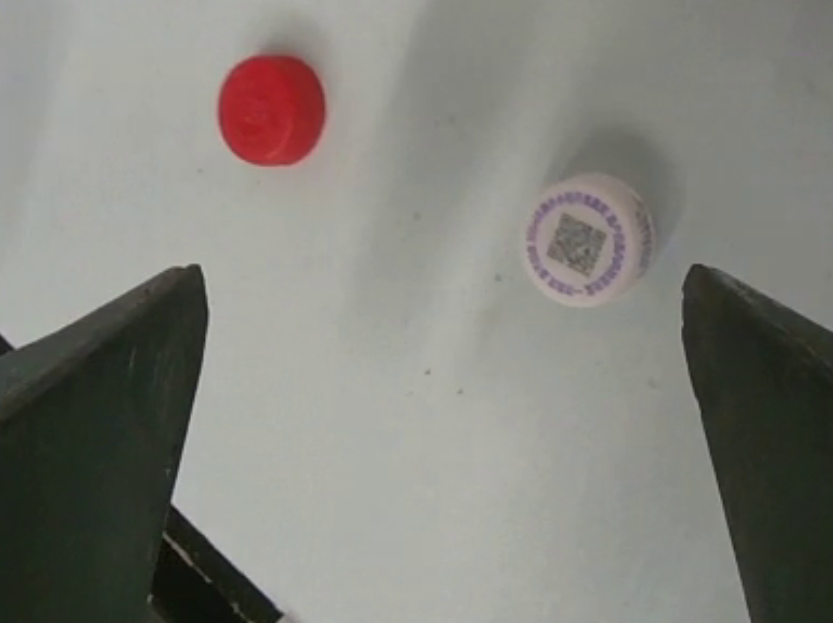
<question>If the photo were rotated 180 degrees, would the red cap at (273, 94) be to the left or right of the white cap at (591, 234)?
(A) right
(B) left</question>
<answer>(A)</answer>
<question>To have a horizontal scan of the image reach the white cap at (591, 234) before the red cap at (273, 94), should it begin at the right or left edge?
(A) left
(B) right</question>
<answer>(B)</answer>
